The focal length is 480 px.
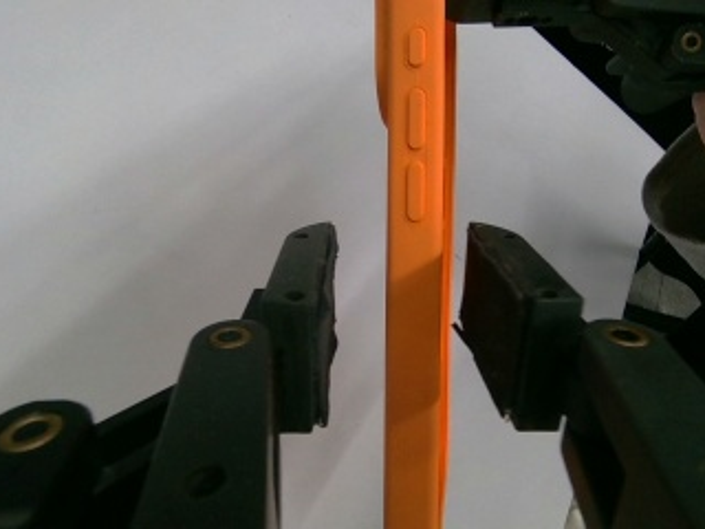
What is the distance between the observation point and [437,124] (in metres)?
0.09

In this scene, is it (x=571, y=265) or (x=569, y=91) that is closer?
(x=571, y=265)

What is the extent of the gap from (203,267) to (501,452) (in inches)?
6.60

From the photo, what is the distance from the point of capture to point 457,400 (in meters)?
0.23

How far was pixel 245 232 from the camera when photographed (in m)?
0.22

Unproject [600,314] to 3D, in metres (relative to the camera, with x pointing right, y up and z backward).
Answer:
(0.163, -0.033, -0.308)

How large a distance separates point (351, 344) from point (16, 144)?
6.43 inches

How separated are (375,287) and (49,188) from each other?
0.15 m

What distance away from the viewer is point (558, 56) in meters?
0.44

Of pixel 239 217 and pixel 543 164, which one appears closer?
pixel 239 217

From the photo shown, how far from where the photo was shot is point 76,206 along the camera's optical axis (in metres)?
0.20

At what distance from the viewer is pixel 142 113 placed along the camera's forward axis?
22.6 cm

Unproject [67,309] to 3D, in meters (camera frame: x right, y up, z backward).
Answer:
(-0.106, -0.017, -0.180)

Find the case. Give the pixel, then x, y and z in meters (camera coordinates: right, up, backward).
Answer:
(415,331), at (0.013, -0.014, -0.097)

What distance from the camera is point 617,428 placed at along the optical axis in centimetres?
5.9

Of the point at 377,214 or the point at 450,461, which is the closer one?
the point at 450,461

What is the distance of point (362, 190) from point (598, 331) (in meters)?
0.20

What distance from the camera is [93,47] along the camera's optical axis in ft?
0.75
